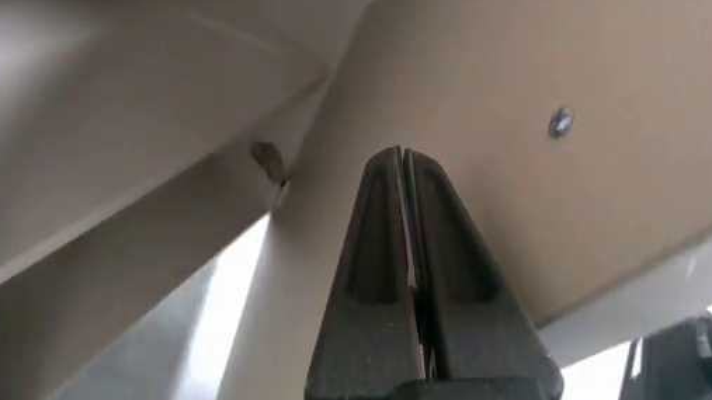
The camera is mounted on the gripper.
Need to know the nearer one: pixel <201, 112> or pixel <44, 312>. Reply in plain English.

Pixel <201, 112> is in front.

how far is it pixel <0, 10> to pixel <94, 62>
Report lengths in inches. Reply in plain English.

Just about 3.5 in.

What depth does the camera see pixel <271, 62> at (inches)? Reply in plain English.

18.4 in or so.

